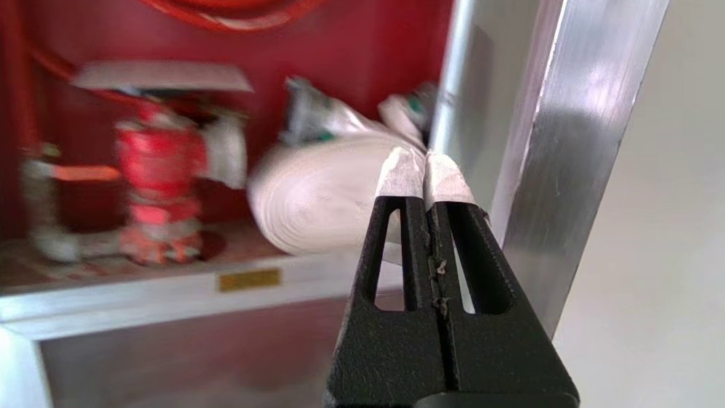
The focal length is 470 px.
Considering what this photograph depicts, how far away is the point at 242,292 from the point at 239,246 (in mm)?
80

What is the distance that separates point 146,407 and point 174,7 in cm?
60.7

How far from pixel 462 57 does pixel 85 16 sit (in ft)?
1.705

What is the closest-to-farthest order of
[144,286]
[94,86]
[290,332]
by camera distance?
[94,86]
[144,286]
[290,332]

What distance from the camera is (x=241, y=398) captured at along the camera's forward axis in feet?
2.710

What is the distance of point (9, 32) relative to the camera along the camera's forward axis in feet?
1.815

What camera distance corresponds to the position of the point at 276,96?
0.759m

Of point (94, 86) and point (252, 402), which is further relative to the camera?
point (252, 402)

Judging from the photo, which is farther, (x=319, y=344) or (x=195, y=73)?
(x=319, y=344)

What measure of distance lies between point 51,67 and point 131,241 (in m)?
0.258

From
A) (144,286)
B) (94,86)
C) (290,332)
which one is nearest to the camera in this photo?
(94,86)

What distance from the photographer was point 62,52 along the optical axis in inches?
25.43

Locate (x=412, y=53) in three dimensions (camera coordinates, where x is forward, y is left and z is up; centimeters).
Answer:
(79.0, -8.4, 25.7)

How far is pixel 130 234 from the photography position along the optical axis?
0.701 metres

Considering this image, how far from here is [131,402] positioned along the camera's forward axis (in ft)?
2.466

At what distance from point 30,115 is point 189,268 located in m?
0.281

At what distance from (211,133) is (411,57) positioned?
0.355 meters

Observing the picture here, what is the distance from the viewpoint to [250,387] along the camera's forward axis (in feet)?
2.700

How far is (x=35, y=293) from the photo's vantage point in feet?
2.025

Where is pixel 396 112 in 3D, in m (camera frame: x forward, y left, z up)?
(0.767, -0.055, 0.150)

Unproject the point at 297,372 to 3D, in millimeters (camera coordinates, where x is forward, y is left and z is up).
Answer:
(843, 114, -296)

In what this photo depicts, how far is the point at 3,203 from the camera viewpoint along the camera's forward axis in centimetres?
67.5
